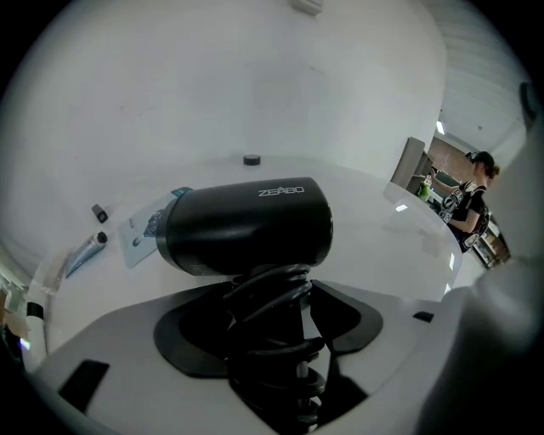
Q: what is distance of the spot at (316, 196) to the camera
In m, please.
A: It's roughly 0.096 m from the lens.
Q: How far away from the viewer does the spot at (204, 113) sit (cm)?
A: About 27.3 cm.
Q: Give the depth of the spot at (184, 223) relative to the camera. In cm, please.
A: It's roughly 9.3 cm from the lens.
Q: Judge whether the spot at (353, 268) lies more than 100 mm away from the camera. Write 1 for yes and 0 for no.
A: 1
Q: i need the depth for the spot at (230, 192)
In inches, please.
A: 3.9 in or so.
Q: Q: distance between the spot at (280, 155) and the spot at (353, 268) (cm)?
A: About 43.6 cm.
